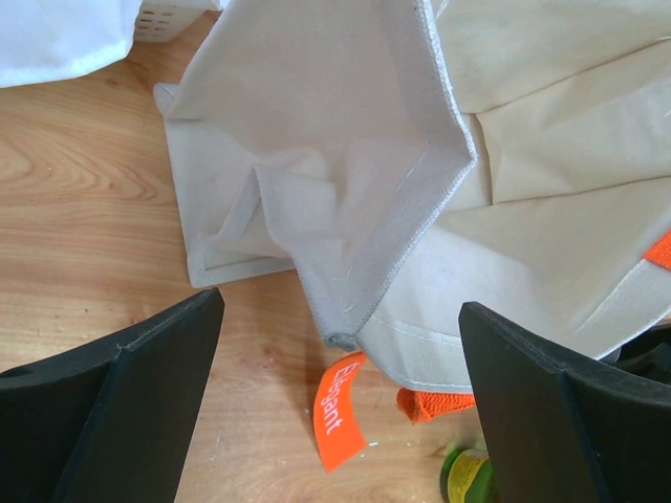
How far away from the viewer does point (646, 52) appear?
284 mm

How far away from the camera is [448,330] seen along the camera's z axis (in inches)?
7.24

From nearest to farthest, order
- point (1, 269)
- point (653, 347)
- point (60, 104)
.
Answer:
1. point (1, 269)
2. point (60, 104)
3. point (653, 347)

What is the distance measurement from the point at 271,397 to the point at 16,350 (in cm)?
16.3

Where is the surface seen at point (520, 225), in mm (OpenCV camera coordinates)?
(168, -28, 383)

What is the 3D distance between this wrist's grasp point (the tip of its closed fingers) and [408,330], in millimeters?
37

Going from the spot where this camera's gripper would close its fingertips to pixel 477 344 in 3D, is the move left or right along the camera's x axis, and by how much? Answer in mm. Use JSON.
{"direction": "right", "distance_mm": 44}

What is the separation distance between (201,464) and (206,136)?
22.7 cm

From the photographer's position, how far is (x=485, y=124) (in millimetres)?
424

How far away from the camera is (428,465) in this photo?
37.0cm

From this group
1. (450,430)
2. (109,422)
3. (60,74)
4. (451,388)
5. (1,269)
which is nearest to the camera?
(109,422)

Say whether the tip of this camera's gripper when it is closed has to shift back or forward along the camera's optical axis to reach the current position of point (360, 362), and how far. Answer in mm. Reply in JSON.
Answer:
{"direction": "forward", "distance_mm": 132}

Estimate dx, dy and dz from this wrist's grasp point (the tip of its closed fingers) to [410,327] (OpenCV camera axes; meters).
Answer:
(0.030, 0.012, 0.023)

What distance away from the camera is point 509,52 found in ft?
1.054

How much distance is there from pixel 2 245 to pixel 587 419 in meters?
0.301

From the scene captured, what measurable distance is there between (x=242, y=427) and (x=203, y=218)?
15.3 centimetres

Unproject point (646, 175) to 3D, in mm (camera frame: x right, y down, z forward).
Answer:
(220, -58, 293)

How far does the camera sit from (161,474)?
0.103m

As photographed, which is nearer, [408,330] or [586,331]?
[408,330]

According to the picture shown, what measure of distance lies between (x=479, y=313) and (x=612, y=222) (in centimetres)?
21.9

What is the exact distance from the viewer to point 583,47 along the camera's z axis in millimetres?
304

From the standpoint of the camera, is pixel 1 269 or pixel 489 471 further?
pixel 489 471

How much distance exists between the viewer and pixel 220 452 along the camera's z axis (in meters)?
0.285

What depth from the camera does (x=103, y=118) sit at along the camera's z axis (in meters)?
0.276

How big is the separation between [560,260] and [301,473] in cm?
25.1

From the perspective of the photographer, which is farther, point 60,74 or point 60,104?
point 60,104

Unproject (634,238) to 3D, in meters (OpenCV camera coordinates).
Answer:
(0.179, -0.010, 0.247)
